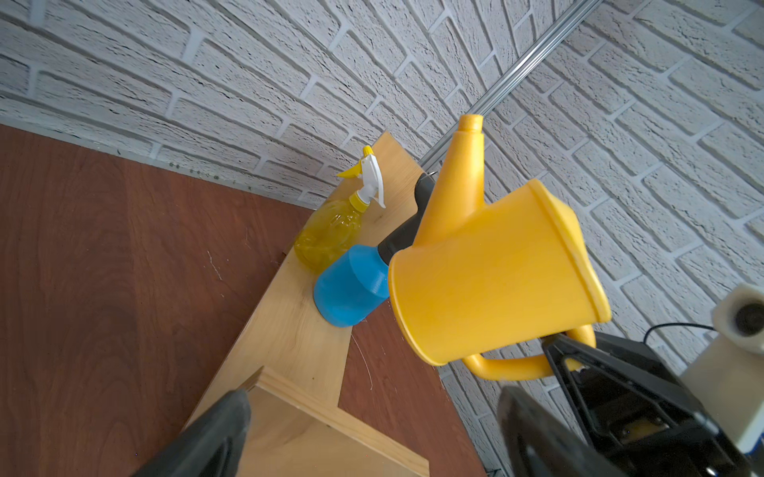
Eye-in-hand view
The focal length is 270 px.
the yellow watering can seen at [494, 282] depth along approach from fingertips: 0.069 metres
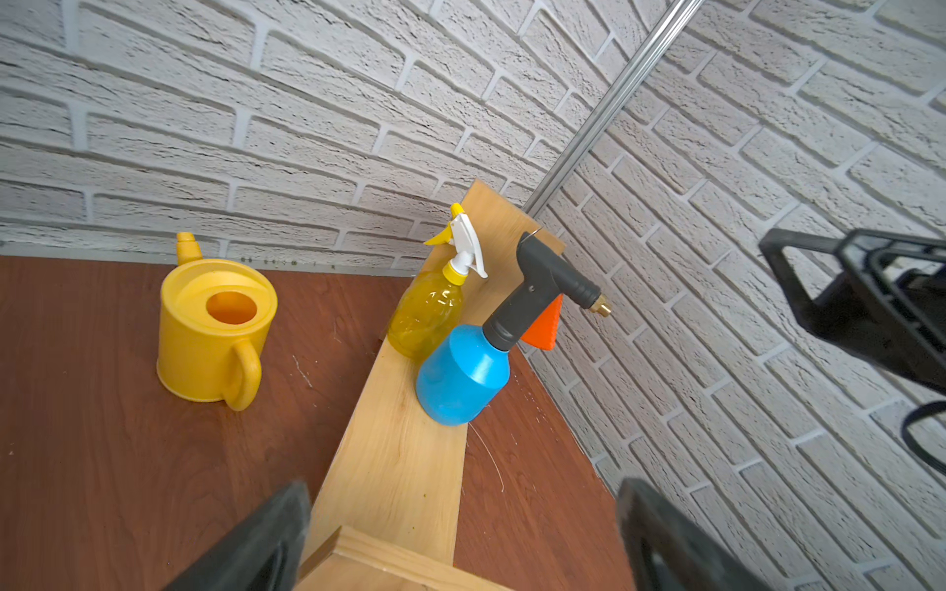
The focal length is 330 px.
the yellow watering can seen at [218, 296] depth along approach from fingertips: 0.237 metres
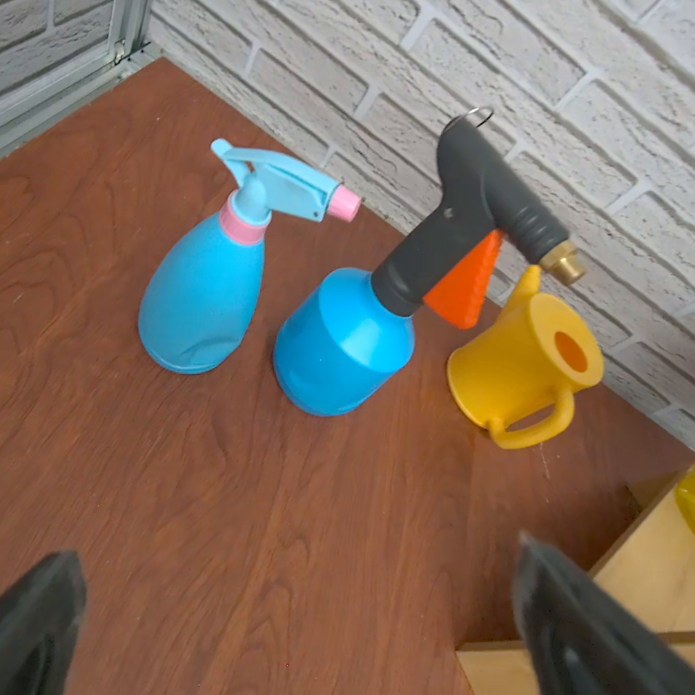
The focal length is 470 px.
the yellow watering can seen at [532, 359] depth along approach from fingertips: 0.303 metres
